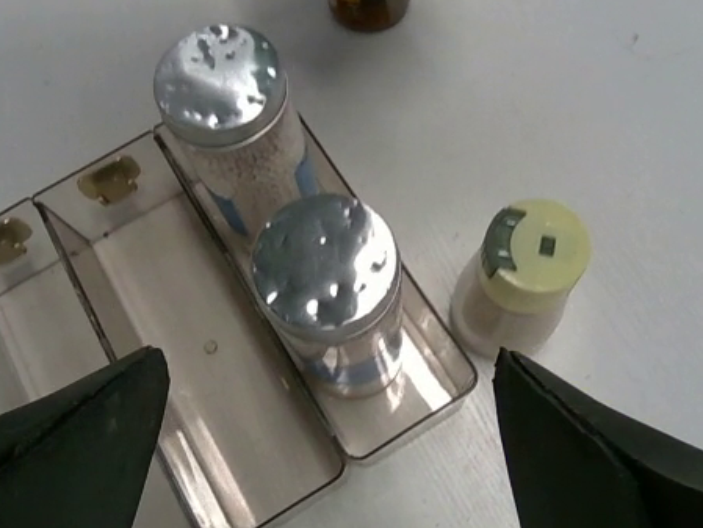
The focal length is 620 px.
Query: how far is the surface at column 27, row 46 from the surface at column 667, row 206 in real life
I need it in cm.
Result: They're about 48.3cm apart.
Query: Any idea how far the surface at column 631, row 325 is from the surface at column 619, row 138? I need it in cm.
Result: They're about 13.0cm apart.
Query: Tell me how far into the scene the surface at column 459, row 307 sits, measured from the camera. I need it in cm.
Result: The surface at column 459, row 307 sits about 35.2cm away.
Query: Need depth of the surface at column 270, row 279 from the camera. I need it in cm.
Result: Looks like 23.2cm.
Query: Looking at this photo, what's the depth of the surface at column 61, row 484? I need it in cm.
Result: Looks like 9.5cm.
